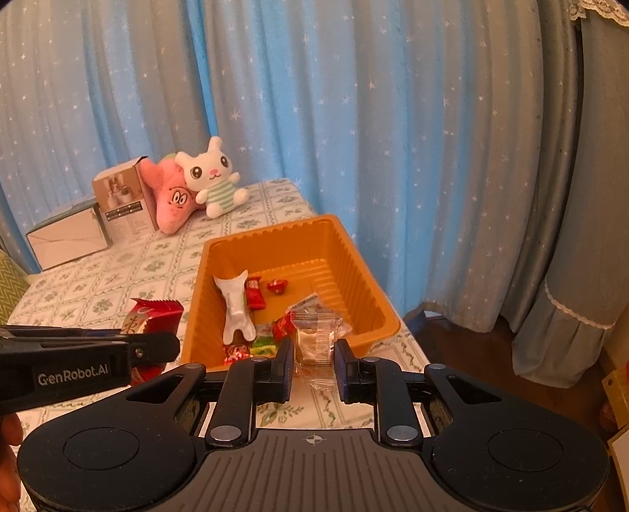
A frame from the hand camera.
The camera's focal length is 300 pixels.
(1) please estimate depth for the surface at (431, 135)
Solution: 86.1 centimeters from the camera.
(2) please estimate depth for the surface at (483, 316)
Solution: 114.3 centimeters from the camera.
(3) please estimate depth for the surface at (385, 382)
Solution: 7.9 centimeters from the camera.
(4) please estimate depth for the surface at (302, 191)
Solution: 96.5 centimeters from the camera.
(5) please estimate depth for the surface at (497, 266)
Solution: 100.8 centimeters from the camera.
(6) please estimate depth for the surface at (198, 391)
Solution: 7.7 centimeters from the camera.
